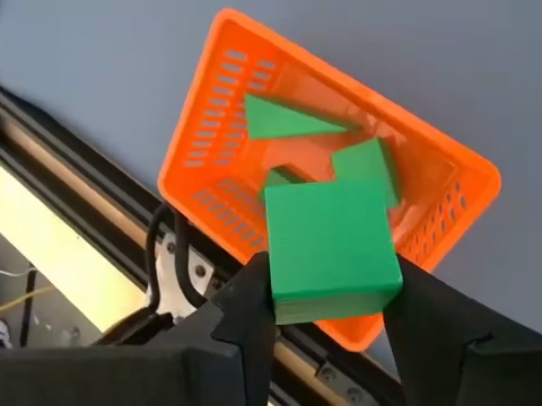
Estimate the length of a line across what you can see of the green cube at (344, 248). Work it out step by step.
Actual size ≈ 3.0 cm
Edges: (269, 256), (392, 244)
Size in pixels = √((392 − 269)² + (256 − 244)²) = 124 px
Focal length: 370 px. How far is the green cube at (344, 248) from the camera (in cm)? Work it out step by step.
Distance from the camera = focal length × actual size ÷ size in pixels = 370 × 3.0 ÷ 124 = 9.0 cm
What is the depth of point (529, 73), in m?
0.181
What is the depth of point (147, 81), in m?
0.275
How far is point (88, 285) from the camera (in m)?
0.343
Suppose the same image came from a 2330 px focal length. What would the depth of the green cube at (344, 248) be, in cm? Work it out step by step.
Distance from the camera = focal length × actual size ÷ size in pixels = 2330 × 3.0 ÷ 124 = 56.4 cm
